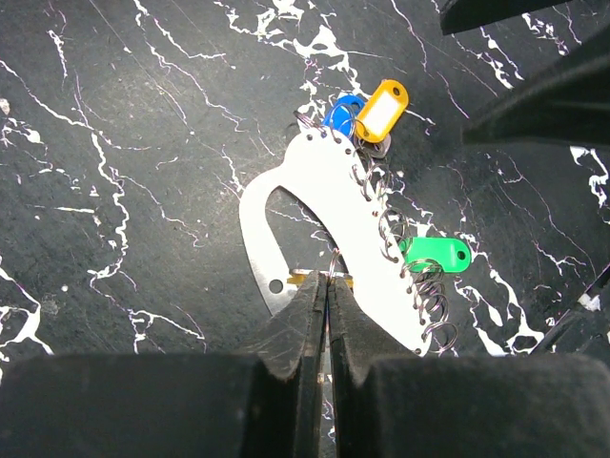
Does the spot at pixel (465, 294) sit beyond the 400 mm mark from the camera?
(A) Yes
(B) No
(B)
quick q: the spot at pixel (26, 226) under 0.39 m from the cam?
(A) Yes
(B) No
(A)
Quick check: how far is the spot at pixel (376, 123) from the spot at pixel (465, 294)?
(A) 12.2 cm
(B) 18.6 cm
(A)
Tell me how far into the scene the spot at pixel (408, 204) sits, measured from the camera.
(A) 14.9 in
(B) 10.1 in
(B)
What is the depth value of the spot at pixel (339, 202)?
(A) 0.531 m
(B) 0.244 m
(B)
